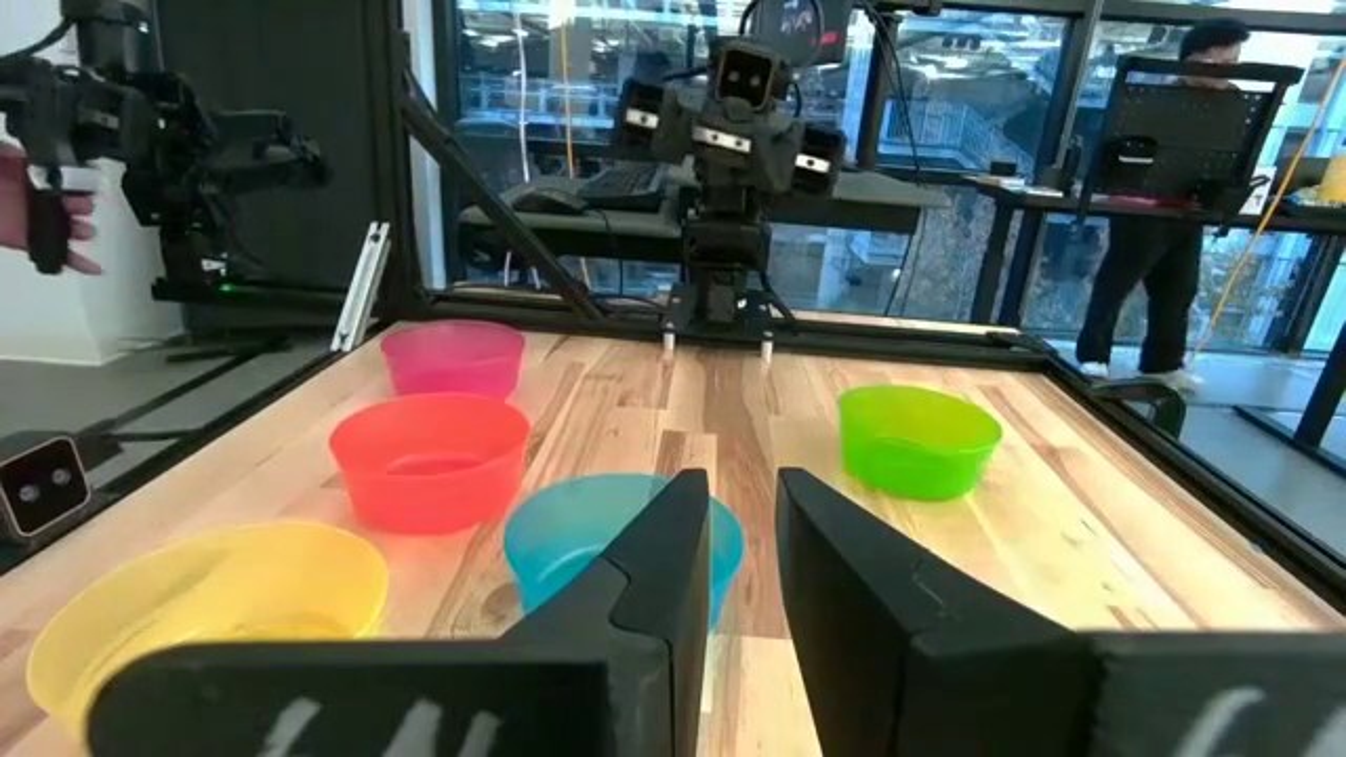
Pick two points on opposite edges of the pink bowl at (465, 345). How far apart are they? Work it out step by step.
Real span ≈ 12.0 cm
Edges: (385, 356), (520, 359)
Span in pixels = sqrt((520 - 385)^2 + (359 - 356)^2) = 135 px
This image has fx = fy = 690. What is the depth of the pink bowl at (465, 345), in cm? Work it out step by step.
Distance from the camera = focal length * real span / span in pixels = 690 * 12.0 / 135 = 61.3 cm
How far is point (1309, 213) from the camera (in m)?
2.26
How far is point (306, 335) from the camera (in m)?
0.74
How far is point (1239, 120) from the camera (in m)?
2.05
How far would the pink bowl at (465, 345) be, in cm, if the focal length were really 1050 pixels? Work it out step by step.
Distance from the camera = focal length * real span / span in pixels = 1050 * 12.0 / 135 = 93.3 cm
